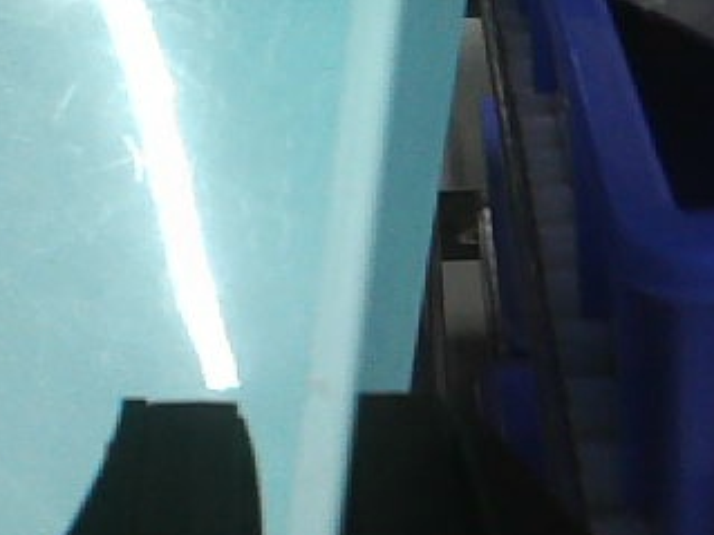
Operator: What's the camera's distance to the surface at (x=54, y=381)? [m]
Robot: 0.203 meters.
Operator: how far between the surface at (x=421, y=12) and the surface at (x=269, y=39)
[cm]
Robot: 6.4 centimeters.
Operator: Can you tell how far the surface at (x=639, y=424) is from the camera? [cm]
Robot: 37.1 centimeters.
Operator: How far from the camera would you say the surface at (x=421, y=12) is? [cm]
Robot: 15.3 centimeters.
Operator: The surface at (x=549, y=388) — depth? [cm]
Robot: 48.0 centimeters.
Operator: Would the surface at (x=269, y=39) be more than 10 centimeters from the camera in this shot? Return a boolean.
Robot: True
